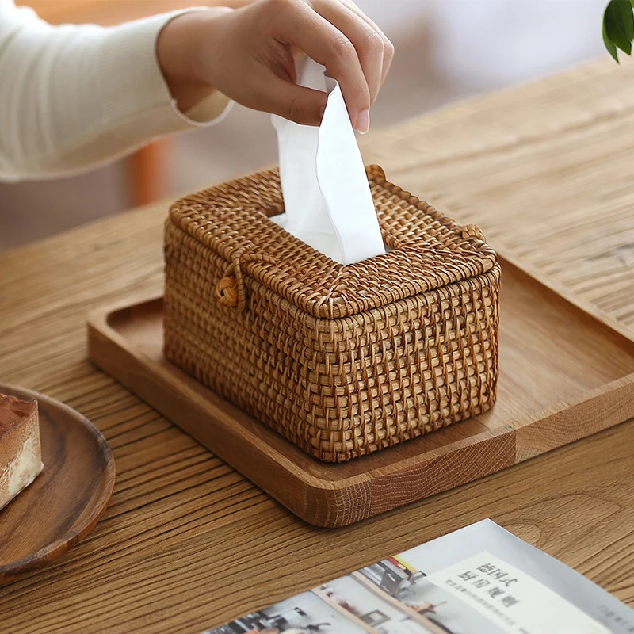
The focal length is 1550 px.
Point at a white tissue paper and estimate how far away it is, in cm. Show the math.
Location: (326, 180)
Endpoints: (306, 59), (344, 262)
Span in the image = √((344 − 306)² + (262 − 59)²) = 207 px
True span ≈ 11.6 cm
Distance = focal length × true span / span in the image = 1550 × 11.6 / 207 = 86.9 cm
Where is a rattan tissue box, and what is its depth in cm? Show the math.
Location: (333, 318)
Endpoints: (166, 276), (497, 361)
Span in the image = √((497 − 166)² + (361 − 276)²) = 342 px
True span ≈ 19.4 cm
Distance = focal length × true span / span in the image = 1550 × 19.4 / 342 = 87.9 cm
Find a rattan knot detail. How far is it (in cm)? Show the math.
Location: (235, 278)
Endpoints: (223, 305), (250, 245)
Span in the image = √((250 − 223)² + (305 − 245)²) = 66 px
True span ≈ 3.8 cm
Distance = focal length × true span / span in the image = 1550 × 3.8 / 66 = 89.2 cm
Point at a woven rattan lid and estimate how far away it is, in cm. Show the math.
Location: (314, 270)
Endpoints: (169, 220), (492, 265)
Span in the image = √((492 − 169)² + (265 − 220)²) = 326 px
True span ≈ 18.7 cm
Distance = focal length × true span / span in the image = 1550 × 18.7 / 326 = 88.9 cm
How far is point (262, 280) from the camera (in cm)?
86.4
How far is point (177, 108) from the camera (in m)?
1.148
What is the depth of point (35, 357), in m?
1.018
